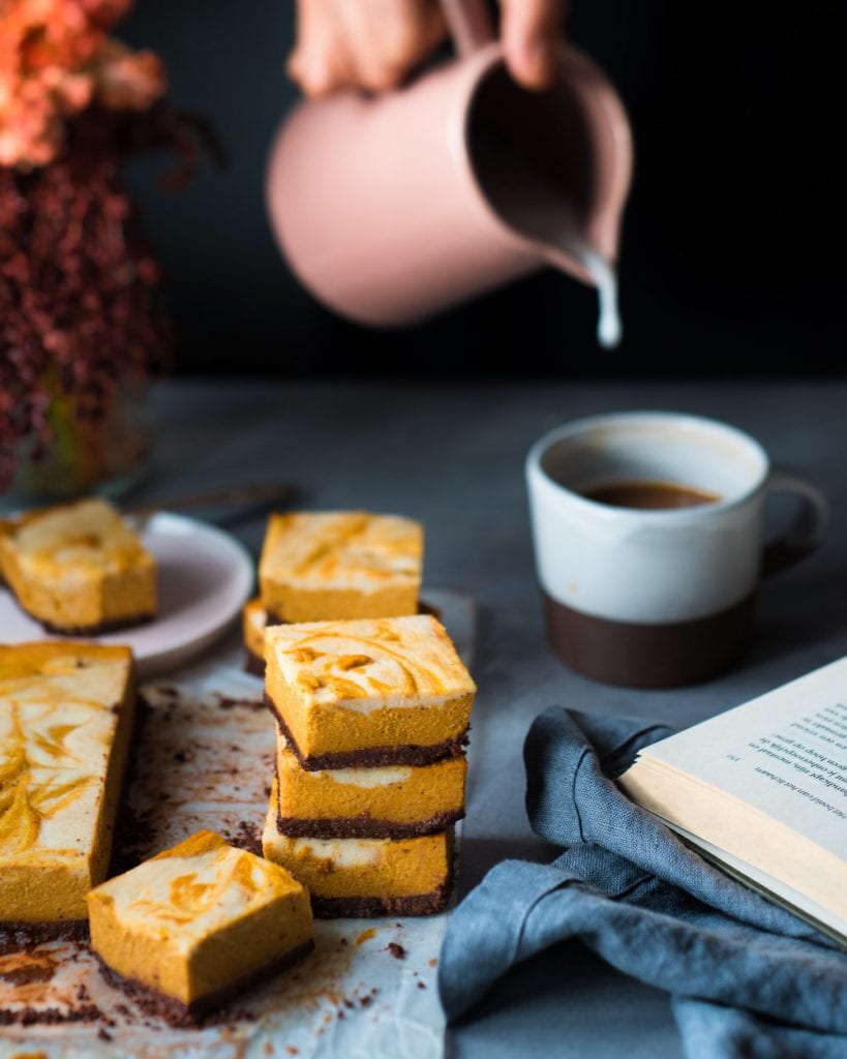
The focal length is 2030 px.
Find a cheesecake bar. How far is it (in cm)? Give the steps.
Location: (198, 927)
Edges: (94, 947), (308, 901)
Span in the image = sqrt((308 - 94)**2 + (947 - 901)**2) = 219 px
Physical span ~ 6.2 cm
Distance from the camera = focal length * physical span / span in the image = 2030 * 6.2 / 219 = 57.5 cm
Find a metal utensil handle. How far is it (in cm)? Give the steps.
Location: (217, 498)
Edges: (126, 512), (294, 490)
Span in the image = sqrt((294 - 126)**2 + (512 - 490)**2) = 169 px
Physical span ~ 7.2 cm
Distance from the camera = focal length * physical span / span in the image = 2030 * 7.2 / 169 = 86.5 cm
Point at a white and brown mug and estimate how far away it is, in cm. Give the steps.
Location: (658, 543)
Edges: (587, 674), (719, 423)
Span in the image = sqrt((719 - 587)**2 + (674 - 423)**2) = 284 px
Physical span ~ 9.9 cm
Distance from the camera = focal length * physical span / span in the image = 2030 * 9.9 / 284 = 70.8 cm
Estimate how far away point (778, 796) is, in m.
0.584
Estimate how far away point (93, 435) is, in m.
0.852
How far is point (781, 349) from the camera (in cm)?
99.7
